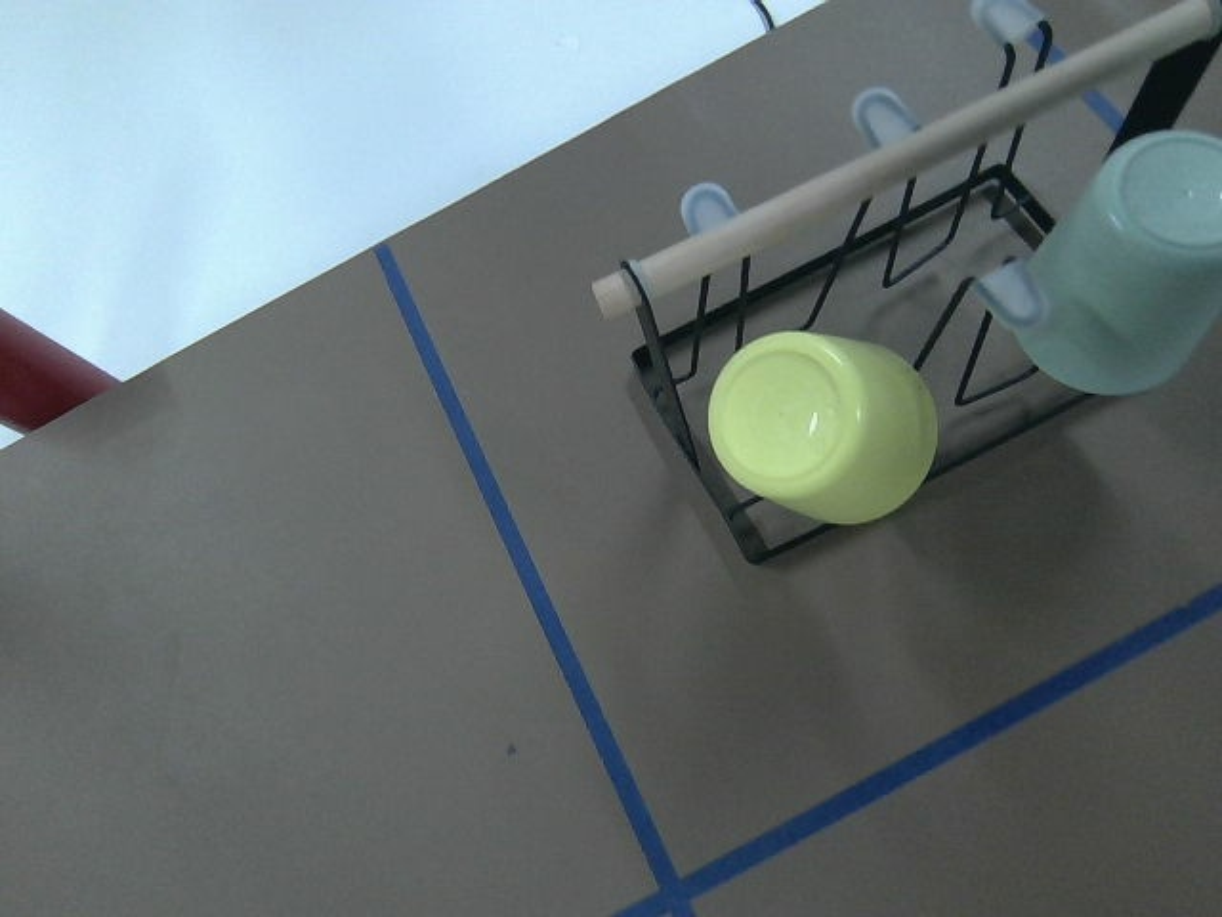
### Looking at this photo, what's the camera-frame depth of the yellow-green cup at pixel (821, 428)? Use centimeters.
30.1 cm

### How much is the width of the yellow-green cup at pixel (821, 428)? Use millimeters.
66 mm

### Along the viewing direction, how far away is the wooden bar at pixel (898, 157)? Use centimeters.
30.6 cm

